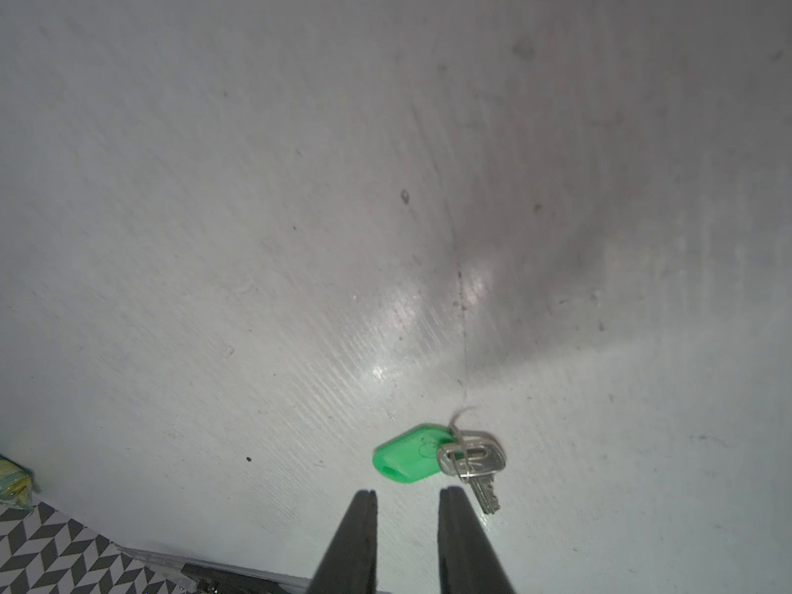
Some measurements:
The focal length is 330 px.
sideways alignment to the green key tag: right: 0.5 cm
the green key tag offset from fingertips along pointing direction: 3.6 cm
